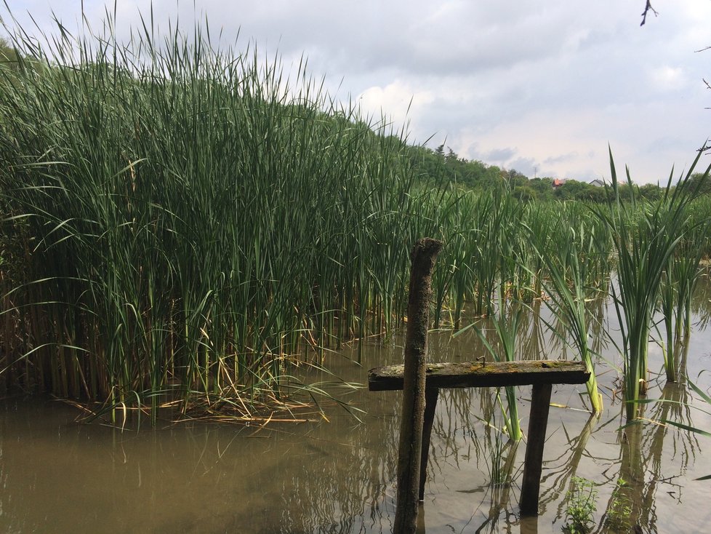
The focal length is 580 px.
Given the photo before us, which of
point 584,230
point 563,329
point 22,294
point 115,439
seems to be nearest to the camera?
point 115,439

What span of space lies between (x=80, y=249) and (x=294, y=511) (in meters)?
1.87

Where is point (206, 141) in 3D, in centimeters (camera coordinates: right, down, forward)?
(-85, -72, 330)

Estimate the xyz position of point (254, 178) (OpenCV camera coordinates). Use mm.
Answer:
(-601, -523, 3416)

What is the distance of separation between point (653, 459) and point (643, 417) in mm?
586

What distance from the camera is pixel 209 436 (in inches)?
128

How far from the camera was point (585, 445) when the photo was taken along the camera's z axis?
320cm

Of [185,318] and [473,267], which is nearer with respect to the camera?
[185,318]

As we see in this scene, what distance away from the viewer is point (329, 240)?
398 cm

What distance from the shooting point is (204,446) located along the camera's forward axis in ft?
10.4

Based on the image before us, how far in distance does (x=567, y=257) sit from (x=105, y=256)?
303 cm

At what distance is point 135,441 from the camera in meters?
3.17

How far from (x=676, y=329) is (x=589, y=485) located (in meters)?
3.07

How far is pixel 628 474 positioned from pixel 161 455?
7.87ft

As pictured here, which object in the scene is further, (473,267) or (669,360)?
(473,267)

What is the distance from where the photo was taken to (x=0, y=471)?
9.52 feet

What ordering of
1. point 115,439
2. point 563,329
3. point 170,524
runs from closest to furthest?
point 170,524 → point 115,439 → point 563,329

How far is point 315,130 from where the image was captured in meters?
4.38

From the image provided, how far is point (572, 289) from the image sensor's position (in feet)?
25.8

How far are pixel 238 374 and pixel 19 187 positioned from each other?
5.49 feet

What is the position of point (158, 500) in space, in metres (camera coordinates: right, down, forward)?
(-0.90, 1.07, 2.64)

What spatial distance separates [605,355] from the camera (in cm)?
508

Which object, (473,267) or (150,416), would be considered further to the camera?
(473,267)
